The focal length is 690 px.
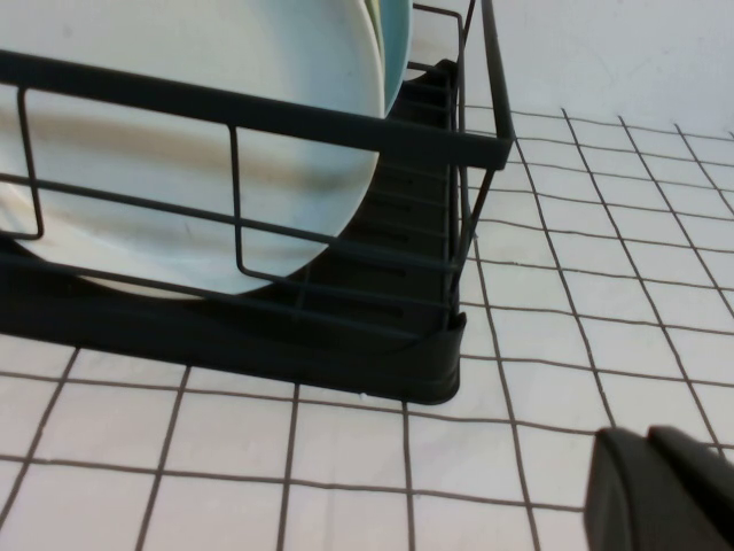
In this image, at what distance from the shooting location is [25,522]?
0.271 m

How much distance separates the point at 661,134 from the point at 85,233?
1.706 feet

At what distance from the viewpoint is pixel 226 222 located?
0.946ft

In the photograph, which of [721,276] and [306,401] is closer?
[306,401]

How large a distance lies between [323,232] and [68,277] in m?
0.123

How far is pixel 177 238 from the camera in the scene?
0.325 metres

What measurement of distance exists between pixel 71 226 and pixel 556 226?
0.331 metres

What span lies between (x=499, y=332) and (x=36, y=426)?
9.72 inches

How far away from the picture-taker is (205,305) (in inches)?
13.15

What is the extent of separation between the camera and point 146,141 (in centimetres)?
30.6

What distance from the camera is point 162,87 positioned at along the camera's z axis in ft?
0.774

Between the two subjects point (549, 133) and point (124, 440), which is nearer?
point (124, 440)

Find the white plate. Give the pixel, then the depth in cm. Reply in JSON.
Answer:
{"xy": [196, 149], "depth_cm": 30.8}

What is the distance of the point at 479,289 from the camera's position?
0.436m

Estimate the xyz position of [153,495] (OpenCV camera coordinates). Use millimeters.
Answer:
(-85, 88, 289)

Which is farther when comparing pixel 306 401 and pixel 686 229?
pixel 686 229

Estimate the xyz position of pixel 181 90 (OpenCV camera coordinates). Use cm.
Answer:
(-5.9, -6.5, 23.6)

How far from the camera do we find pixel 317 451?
31.8 centimetres
